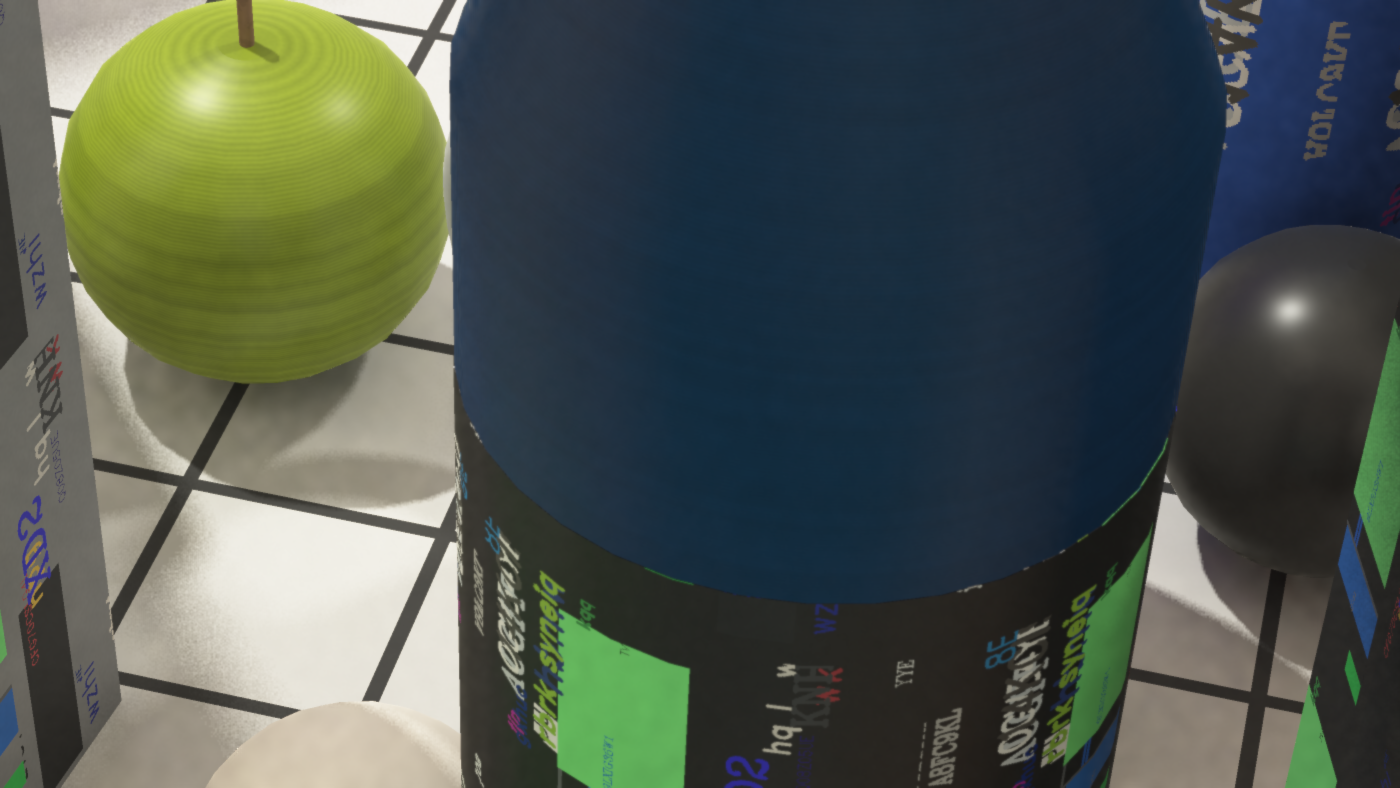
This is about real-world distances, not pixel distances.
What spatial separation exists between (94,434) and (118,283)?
0.105 feet

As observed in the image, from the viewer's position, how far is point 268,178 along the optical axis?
1.697 ft

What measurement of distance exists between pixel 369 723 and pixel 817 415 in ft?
0.516

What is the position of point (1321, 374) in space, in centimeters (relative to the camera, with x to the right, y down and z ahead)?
(9.5, -0.3, 49.5)

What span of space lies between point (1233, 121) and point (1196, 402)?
0.168ft

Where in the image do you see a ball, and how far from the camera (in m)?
(1284,391), 0.496 m

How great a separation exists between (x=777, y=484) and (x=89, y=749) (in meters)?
0.221

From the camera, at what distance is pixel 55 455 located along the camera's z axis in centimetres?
45.5

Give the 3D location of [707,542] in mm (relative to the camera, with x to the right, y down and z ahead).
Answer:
(1, 14, 310)

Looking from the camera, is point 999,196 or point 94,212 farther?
point 94,212

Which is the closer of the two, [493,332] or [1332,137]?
[493,332]

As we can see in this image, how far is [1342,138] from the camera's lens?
1.729ft

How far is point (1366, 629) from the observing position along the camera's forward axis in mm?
392

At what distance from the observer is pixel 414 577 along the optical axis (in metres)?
0.525

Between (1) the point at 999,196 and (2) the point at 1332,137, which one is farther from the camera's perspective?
(2) the point at 1332,137

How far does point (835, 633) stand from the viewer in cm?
31.5

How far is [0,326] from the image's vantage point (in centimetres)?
42.9

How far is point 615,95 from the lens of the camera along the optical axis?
29.0 centimetres
